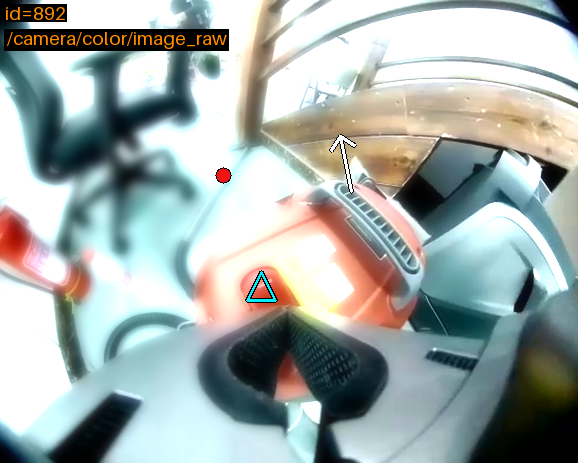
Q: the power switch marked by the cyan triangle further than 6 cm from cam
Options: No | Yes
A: Yes
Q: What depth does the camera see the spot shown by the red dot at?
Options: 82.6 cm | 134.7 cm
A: 82.6 cm
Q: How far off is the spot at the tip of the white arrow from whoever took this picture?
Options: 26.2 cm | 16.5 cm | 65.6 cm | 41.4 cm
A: 65.6 cm
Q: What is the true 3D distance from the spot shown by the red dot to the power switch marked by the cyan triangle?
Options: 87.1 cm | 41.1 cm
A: 87.1 cm
